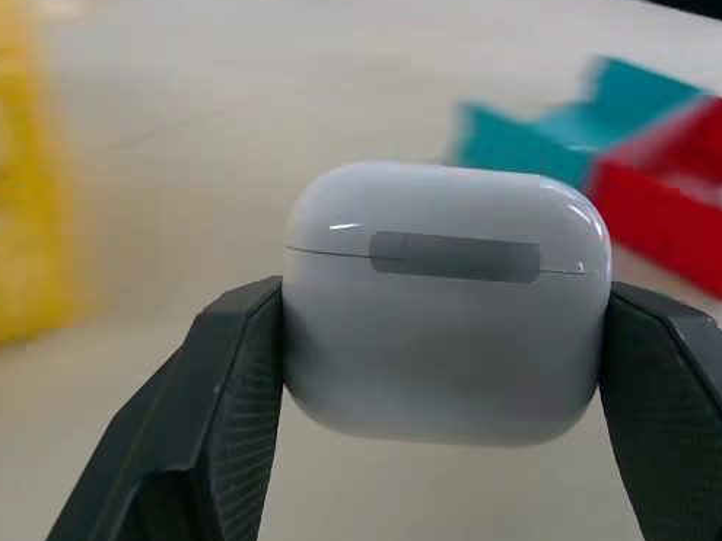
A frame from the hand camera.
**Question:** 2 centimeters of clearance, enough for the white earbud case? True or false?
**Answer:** false

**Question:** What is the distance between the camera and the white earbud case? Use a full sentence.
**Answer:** Relative to the camera, the white earbud case sits at a depth of 8.5 centimeters.

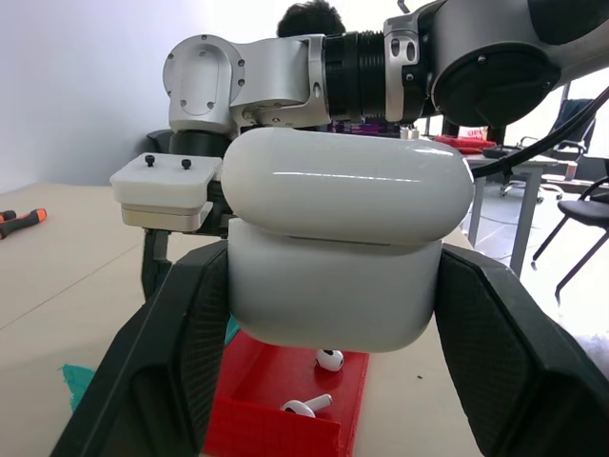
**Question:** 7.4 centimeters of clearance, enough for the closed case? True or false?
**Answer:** true

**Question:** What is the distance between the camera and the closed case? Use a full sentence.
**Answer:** Relative to the camera, the closed case sits at a depth of 7.9 centimeters.

